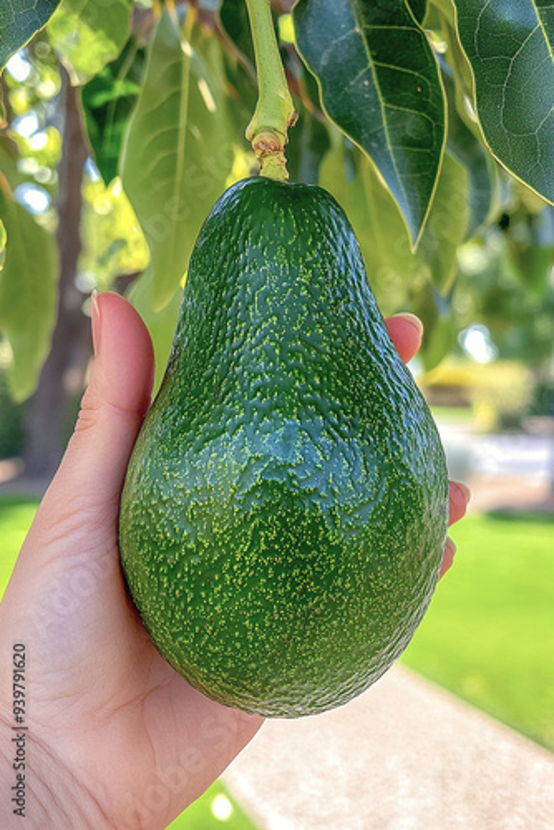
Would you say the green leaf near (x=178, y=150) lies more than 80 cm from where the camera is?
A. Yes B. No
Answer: B.
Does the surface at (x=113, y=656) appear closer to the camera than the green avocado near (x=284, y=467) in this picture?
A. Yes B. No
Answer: B.
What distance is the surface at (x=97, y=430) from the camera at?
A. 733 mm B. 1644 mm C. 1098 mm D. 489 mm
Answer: D.
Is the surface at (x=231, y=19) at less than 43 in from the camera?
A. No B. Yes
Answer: B.
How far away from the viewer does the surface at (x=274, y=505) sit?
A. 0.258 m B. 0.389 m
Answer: B.
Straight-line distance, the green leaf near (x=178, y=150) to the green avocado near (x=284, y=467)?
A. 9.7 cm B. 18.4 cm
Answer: B.
